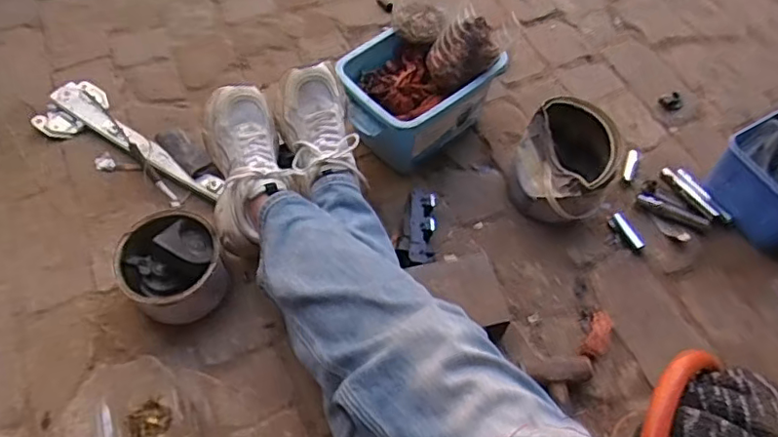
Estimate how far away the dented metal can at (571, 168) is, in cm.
93.9
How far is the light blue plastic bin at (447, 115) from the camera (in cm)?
99.6
